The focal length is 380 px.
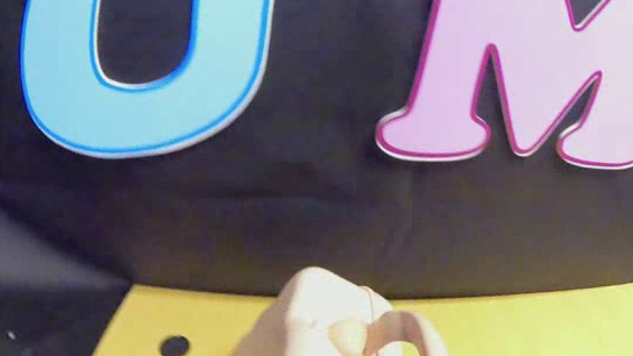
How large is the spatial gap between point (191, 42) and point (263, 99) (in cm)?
10.4

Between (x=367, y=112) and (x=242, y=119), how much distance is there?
0.13 m

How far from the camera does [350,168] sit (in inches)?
15.78

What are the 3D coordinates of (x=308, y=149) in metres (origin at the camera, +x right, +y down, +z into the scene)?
(-0.009, -0.033, 0.391)

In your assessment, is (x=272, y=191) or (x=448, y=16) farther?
(x=272, y=191)

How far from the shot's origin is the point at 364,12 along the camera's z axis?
0.32 meters

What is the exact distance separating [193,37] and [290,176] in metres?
0.20

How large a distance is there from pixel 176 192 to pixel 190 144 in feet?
0.24

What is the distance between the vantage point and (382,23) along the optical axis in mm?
321

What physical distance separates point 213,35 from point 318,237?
0.29 m

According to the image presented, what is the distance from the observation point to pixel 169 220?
0.46 meters

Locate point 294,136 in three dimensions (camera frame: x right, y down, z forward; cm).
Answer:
(-2.4, -4.7, 38.4)

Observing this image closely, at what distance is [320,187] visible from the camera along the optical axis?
0.42m

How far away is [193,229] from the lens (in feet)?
1.53

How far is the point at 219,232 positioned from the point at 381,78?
11.10 inches

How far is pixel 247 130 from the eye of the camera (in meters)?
0.38

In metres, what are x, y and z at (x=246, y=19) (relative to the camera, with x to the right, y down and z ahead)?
(-0.079, -0.165, 0.323)

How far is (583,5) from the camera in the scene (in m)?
0.27

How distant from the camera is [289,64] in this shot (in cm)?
34.9

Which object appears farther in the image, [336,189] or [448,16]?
[336,189]
